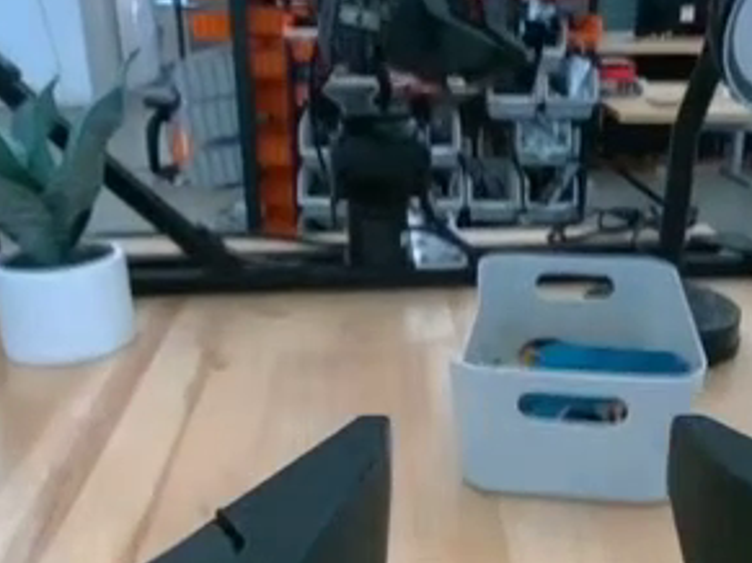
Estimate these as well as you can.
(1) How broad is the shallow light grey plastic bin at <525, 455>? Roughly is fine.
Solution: Roughly 13 centimetres.
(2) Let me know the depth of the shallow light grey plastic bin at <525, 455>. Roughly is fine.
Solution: Roughly 45 centimetres.
